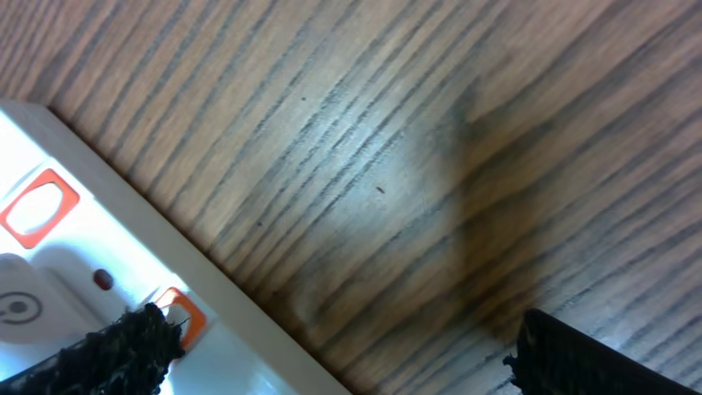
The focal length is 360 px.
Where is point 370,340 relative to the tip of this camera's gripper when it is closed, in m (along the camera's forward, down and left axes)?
(0.020, 0.012, -0.007)

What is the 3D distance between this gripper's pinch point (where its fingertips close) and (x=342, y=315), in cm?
2.1

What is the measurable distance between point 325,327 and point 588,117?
0.10 metres

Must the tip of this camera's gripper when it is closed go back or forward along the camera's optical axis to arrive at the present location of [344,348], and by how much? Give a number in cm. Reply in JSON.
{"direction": "forward", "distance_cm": 2.2}

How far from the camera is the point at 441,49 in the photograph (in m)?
0.10

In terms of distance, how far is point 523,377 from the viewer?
92 mm

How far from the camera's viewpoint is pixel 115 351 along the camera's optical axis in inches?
2.83

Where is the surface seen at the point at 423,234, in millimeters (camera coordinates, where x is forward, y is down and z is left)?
(107, 11, -23)

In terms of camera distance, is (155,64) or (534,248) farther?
(155,64)

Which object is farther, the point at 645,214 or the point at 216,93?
the point at 216,93

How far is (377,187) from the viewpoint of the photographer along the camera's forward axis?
0.356ft

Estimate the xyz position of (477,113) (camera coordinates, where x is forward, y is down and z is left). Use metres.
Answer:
(0.100, -0.023, -0.037)

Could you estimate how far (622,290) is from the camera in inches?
3.80

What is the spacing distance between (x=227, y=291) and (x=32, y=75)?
111mm

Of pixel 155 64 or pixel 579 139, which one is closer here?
pixel 579 139

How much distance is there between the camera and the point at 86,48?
4.97 inches

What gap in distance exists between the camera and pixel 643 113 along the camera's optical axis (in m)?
0.09

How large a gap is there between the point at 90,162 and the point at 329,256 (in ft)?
0.29

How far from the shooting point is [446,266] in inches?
4.20

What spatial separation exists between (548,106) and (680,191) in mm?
39

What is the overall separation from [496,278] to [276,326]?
7.2cm

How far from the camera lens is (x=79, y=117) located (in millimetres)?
130

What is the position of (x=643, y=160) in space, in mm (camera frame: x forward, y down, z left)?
(92, -9, -77)

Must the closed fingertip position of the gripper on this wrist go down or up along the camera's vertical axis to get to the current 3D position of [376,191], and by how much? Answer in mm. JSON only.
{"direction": "up", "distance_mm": 36}

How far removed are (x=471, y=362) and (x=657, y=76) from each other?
0.09m
